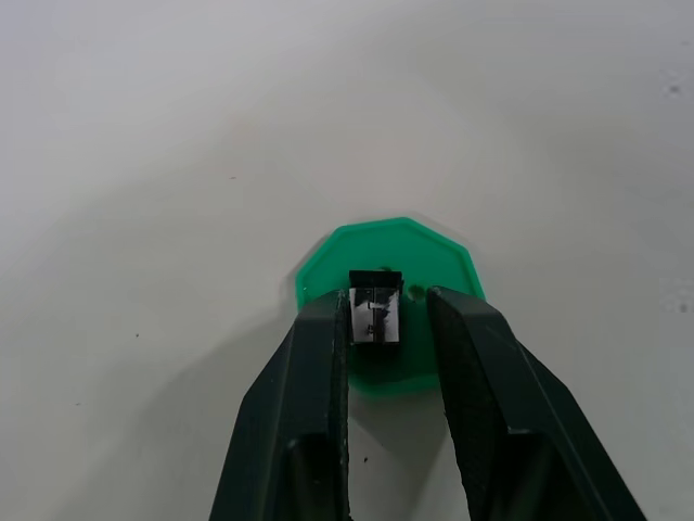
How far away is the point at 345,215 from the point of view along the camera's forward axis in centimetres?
12.1

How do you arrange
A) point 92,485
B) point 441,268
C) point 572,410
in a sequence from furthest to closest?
1. point 441,268
2. point 92,485
3. point 572,410

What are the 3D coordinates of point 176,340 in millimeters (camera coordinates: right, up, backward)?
(-42, -20, -105)

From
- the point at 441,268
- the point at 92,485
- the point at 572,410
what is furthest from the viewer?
the point at 441,268

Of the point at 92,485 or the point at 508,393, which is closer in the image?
the point at 508,393

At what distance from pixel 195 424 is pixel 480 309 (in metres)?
0.07

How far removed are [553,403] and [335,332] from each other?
0.04 m

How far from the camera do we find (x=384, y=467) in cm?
8.8

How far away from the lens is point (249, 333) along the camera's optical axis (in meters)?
0.10

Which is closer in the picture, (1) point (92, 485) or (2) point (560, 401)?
(2) point (560, 401)

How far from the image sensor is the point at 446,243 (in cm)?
11.3

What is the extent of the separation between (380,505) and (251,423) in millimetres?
39

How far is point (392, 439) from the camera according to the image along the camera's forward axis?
91 mm

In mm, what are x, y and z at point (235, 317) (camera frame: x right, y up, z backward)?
(-28, -14, -107)

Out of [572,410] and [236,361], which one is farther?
[236,361]

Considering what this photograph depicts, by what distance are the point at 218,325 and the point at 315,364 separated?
0.157ft

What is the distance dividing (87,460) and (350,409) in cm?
5.7

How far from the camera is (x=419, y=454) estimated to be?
0.09m

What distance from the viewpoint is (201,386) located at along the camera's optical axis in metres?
0.10

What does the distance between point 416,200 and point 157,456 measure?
0.09 m

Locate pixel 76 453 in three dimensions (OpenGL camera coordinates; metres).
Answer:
(-0.059, -0.042, -0.092)

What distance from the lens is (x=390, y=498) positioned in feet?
0.28

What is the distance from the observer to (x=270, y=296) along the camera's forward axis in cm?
10.9
